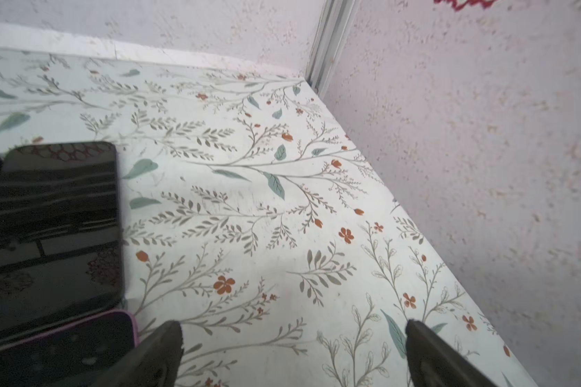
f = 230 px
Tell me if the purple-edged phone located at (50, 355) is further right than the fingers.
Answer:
No
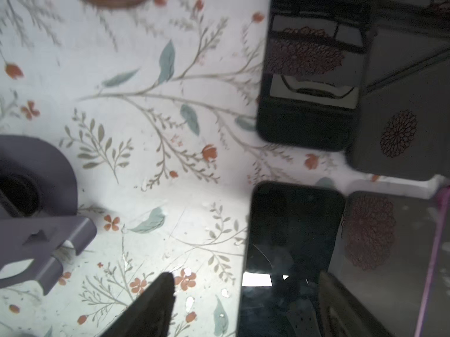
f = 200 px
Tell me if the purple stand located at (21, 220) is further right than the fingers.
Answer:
No
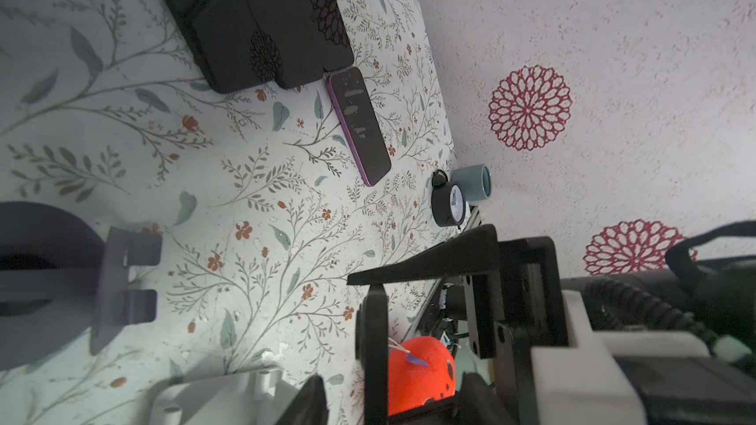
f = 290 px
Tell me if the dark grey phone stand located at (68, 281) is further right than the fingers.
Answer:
No
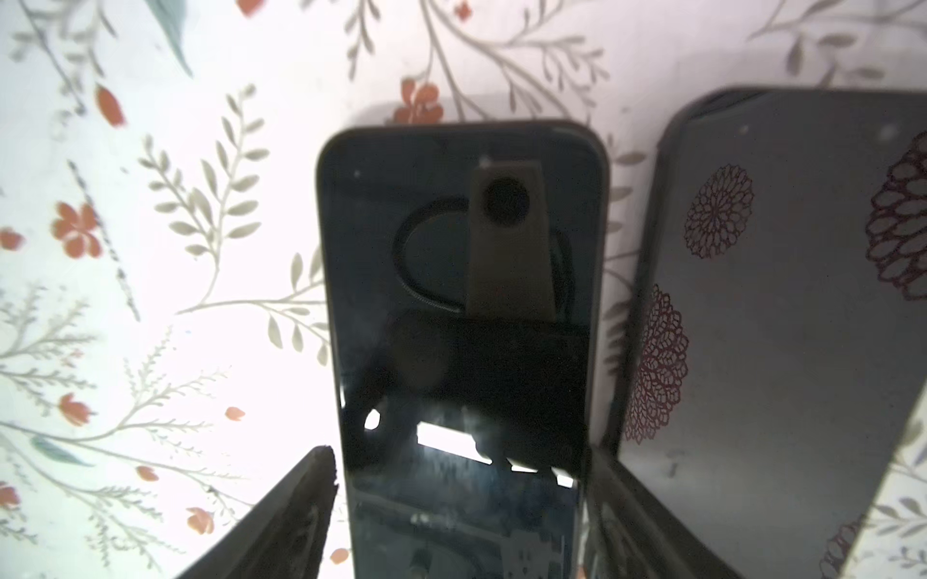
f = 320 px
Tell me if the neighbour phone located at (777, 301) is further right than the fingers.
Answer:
Yes
